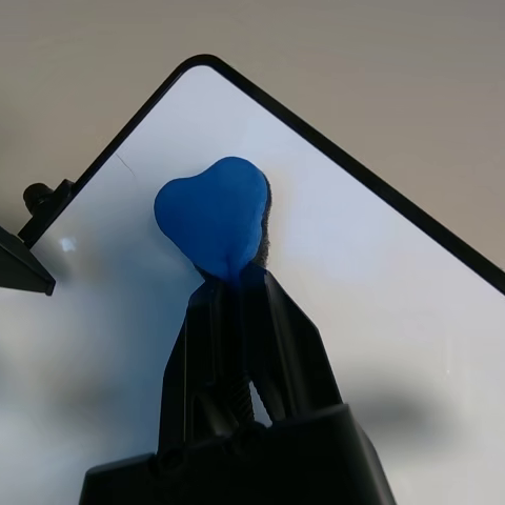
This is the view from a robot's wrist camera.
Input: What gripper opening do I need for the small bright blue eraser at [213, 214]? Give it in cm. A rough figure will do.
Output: 4 centimetres
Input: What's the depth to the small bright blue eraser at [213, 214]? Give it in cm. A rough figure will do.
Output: 14 centimetres
